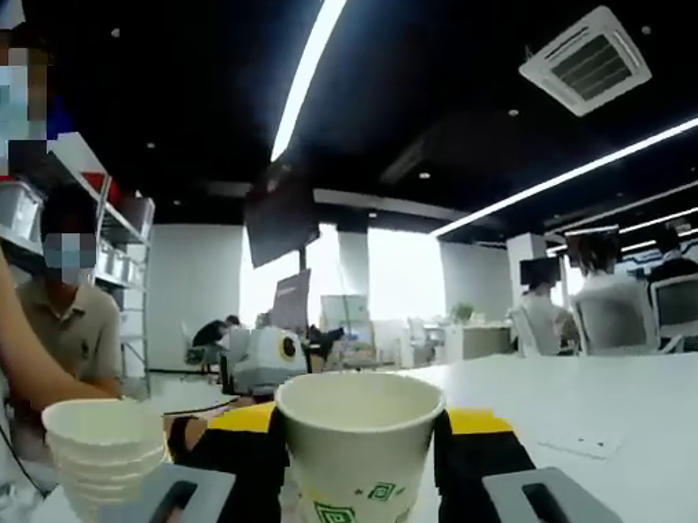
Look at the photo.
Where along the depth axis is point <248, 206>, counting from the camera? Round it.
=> About 131 cm
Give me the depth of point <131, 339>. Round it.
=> About 236 cm
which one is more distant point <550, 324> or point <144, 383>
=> Point <144, 383>
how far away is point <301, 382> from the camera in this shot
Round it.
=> About 12 cm
